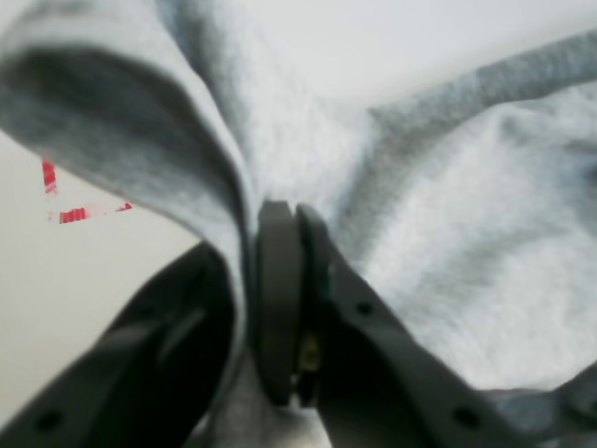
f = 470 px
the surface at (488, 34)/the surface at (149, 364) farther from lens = the surface at (488, 34)
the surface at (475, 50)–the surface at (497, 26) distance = 16 millimetres
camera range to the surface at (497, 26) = 266 millimetres
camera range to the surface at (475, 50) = 267 millimetres
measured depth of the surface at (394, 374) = 69 millimetres
